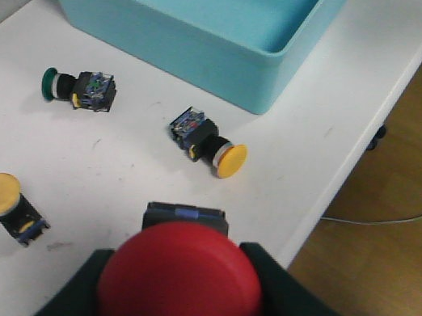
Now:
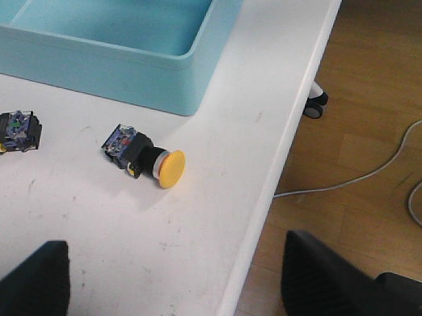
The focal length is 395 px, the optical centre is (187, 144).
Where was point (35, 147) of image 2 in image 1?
[107, 110]
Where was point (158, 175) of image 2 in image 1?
[217, 164]
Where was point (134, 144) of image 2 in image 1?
[201, 128]
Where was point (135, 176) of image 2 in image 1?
[194, 159]
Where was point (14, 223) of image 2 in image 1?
[74, 174]
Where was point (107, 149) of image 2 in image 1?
[175, 128]
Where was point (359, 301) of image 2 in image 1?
on the gripper
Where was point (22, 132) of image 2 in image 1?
[99, 92]
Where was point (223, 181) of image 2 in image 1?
[278, 186]
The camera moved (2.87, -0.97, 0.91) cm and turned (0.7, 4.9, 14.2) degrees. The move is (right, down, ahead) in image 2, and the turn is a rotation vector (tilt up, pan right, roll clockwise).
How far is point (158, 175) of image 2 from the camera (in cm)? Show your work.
In image 1: (217, 164)
Lens distortion: small
With the camera's turn undone = (217, 164) rotated by (-0.7, -4.9, -14.2) degrees = (188, 165)
Parallax in x = 188 - 158 = 30 px
Pixels from centre = 188 - 187 = 1 px
Depth = (focal length * move right - pixels from centre * move ahead) / parallax = (395 * 2.87 - 1 * 0.91) / 30 = (1133.65 - 0.91) / 30 = 1132.74 / 30 = 37.8 cm
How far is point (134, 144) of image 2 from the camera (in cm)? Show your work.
In image 1: (201, 128)
Lens distortion: small
With the camera's turn undone = (201, 128) rotated by (-0.7, -4.9, -14.2) degrees = (164, 134)
Parallax in x = 164 - 134 = 30 px
Pixels from centre = 164 - 187 = -23 px
Depth = (focal length * move right - pixels from centre * move ahead) / parallax = (395 * 2.87 - (-23) * 0.91) / 30 = (1133.65 - (-20.93)) / 30 = 1154.58 / 30 = 38.5 cm
